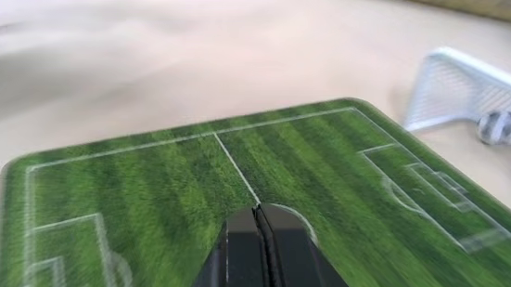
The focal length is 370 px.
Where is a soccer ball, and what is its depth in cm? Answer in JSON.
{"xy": [499, 127], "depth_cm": 21.5}
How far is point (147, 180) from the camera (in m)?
0.165
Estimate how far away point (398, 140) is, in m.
0.211
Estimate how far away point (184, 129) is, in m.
0.200
